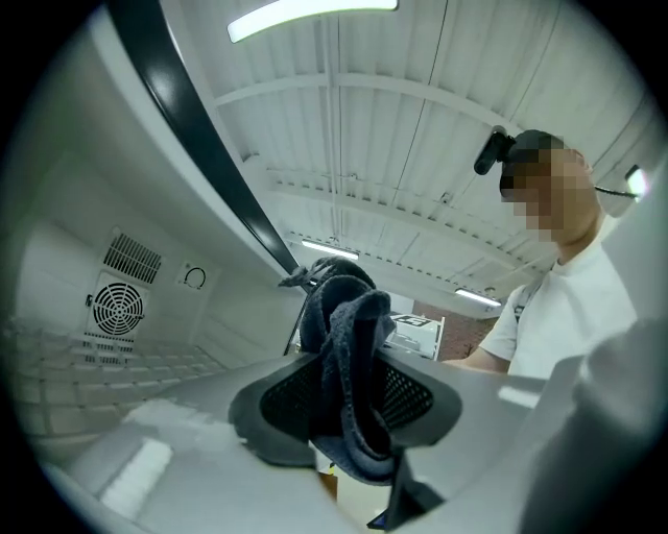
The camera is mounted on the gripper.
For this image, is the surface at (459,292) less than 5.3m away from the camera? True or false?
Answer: true
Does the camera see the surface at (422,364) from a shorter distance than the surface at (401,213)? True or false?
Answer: true
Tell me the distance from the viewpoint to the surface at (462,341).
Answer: 3.54m
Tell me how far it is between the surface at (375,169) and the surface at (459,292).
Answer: 2.70m
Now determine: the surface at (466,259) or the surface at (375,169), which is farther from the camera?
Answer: the surface at (466,259)
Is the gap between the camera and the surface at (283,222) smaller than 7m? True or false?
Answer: true
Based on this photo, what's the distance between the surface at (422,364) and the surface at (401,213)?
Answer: 2.33m
